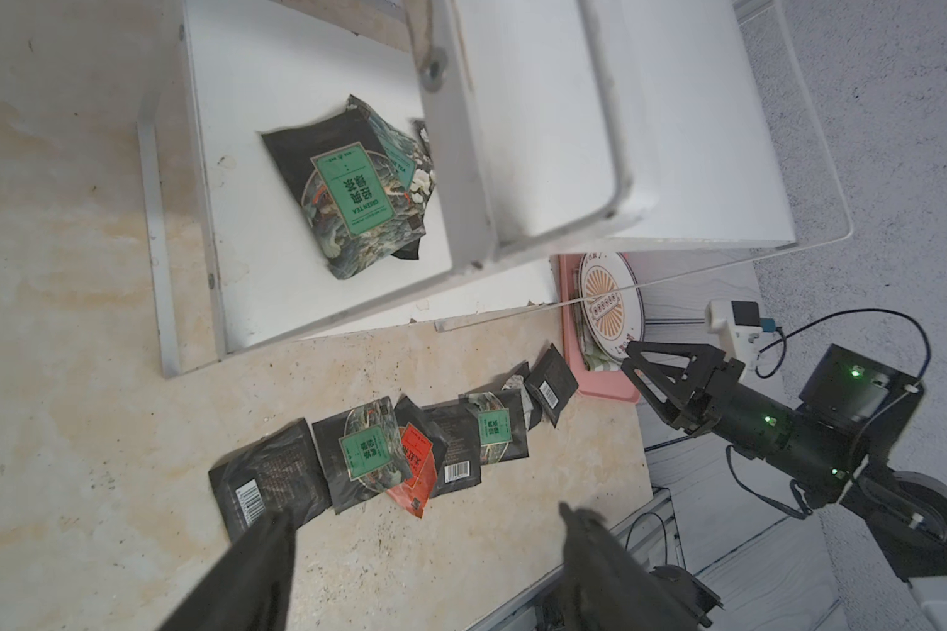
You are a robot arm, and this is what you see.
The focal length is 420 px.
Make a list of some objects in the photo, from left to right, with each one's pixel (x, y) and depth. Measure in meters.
black food packet: [281, 471]; 0.356 m
black food packet: [358, 209]; 0.255 m
black food packet: [361, 454]; 0.398 m
red food packet: [413, 494]; 0.424 m
black food packet: [460, 470]; 0.473 m
black food packet: [498, 414]; 0.513 m
black food packet: [552, 383]; 0.597 m

